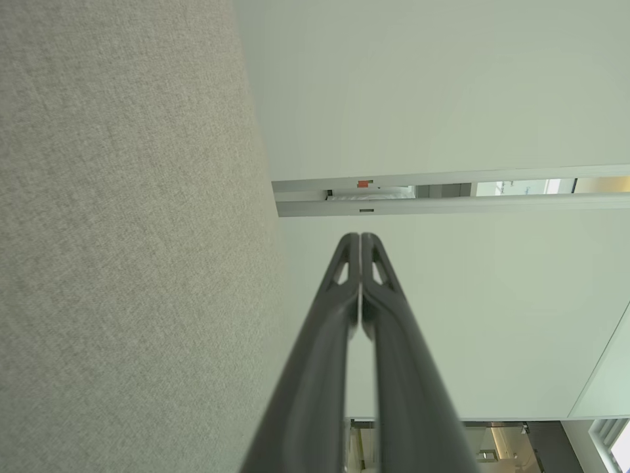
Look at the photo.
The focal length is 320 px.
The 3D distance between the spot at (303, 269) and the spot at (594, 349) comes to 96.4cm.
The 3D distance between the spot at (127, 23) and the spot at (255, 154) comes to 20.5cm.
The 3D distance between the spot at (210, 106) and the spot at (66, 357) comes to 21.0cm.
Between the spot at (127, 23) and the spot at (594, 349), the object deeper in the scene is the spot at (594, 349).
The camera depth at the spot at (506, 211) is 71.1cm.
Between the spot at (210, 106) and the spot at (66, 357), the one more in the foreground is the spot at (66, 357).
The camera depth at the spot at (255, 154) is 38.8cm.
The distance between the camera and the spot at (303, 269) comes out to 88.0cm.
